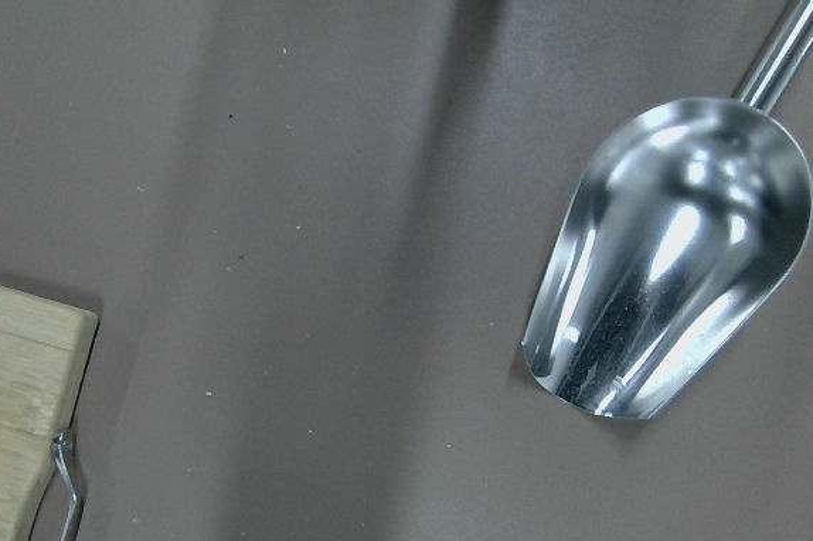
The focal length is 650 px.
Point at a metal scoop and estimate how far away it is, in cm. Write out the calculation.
Position in the image: (691, 208)
Endpoints: (620, 129), (781, 279)
Size in the image = √((781 - 620)² + (279 - 129)²) = 220 px
Real size ≈ 9.5 cm
Depth = focal length · real size / size in the image = 650 · 9.5 / 220 = 28.1 cm
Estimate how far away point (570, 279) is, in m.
0.301
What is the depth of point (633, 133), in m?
0.283
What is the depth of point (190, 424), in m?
0.335
